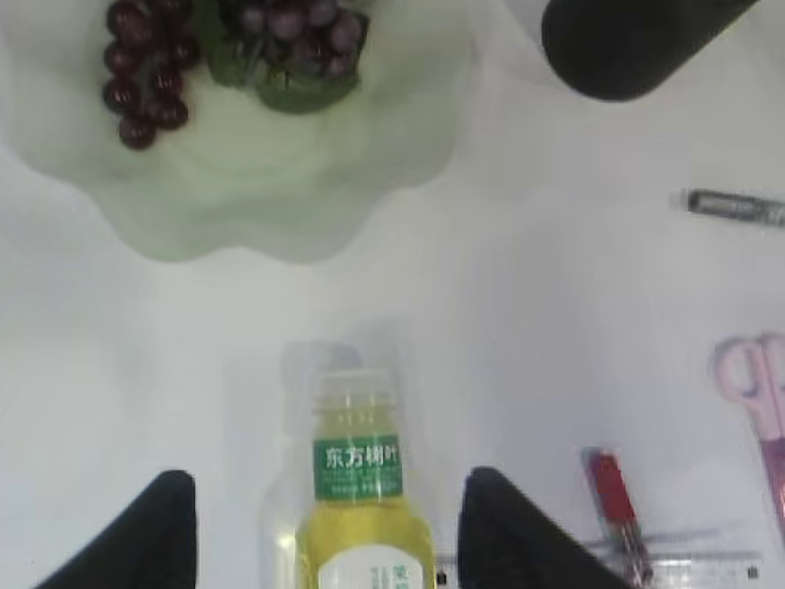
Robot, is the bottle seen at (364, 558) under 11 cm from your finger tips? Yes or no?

No

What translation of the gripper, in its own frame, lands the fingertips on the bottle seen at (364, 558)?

0.7 in to the right / 4.9 in down / 5.8 in forward

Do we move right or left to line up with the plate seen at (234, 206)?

Left

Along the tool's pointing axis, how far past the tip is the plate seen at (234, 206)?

Approx. 10.9 in

